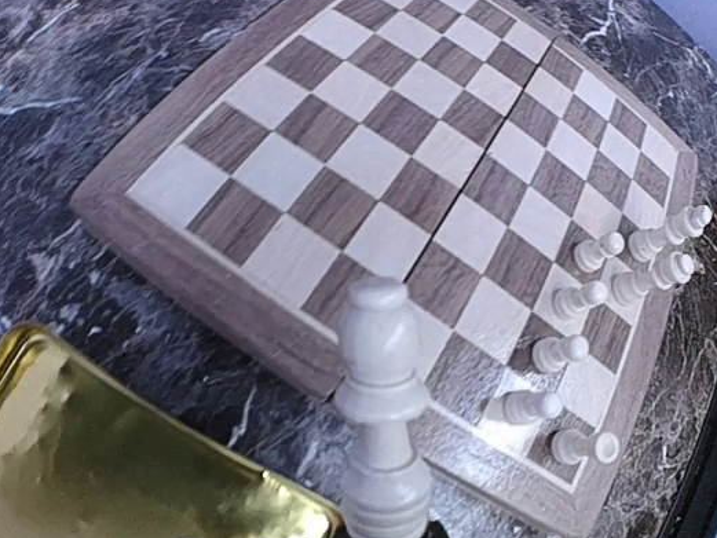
Query: Is the point at 397,63 more than 10 cm from where the picture was taken? Yes or no?
Result: yes
Query: Is the point at 408,472 more than 5 cm from where the picture was taken? Yes or no?
Result: yes
Query: Is the point at 651,123 more than 37 cm from where the picture was taken? Yes or no?
Result: no
Query: Is the point at 716,249 more than 70 cm from where the picture was taken? Yes or no?
Result: no
Query: Is the point at 304,205 more than 10 cm from where the picture was taken? Yes or no?
Result: yes
